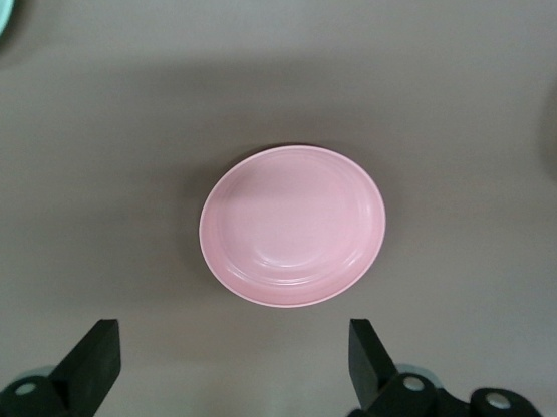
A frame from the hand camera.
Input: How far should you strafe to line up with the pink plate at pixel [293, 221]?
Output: Right 47mm
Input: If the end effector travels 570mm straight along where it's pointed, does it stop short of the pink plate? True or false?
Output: False
